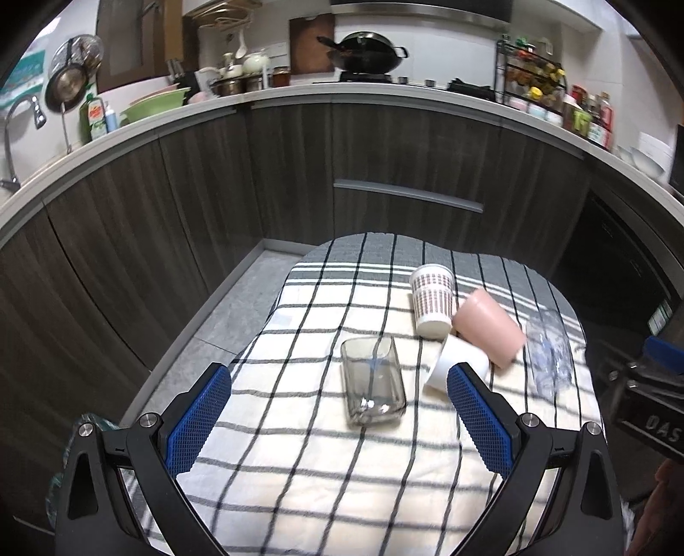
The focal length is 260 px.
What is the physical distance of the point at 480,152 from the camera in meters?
0.71

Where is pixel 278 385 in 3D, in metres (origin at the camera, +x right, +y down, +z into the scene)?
(-0.076, 0.122, 0.313)

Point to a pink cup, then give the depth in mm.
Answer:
[490,327], 309 mm

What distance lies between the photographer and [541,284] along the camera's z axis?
1.461ft

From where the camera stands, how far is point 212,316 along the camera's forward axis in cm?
103.6

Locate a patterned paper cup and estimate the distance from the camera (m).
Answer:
(433, 306), 0.345 m

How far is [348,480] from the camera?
0.23 meters

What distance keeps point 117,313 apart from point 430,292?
797mm

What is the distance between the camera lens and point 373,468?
0.773 ft

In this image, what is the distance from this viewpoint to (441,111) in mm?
666

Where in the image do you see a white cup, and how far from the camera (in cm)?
(461,349), 27.5 cm

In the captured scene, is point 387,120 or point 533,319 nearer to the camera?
point 533,319

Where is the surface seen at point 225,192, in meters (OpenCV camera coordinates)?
(-0.451, -0.392, 0.931)

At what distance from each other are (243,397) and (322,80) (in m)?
1.55

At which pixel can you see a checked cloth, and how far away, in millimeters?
(299, 449), 252 millimeters

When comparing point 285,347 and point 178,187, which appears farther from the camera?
point 178,187

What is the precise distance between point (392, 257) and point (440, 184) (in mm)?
533

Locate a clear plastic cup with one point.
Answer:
(549, 353)

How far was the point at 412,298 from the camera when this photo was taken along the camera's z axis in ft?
1.41

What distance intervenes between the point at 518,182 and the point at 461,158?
0.23m

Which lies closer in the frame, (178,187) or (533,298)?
(533,298)

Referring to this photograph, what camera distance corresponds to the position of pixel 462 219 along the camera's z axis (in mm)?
901

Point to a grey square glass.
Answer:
[373,382]
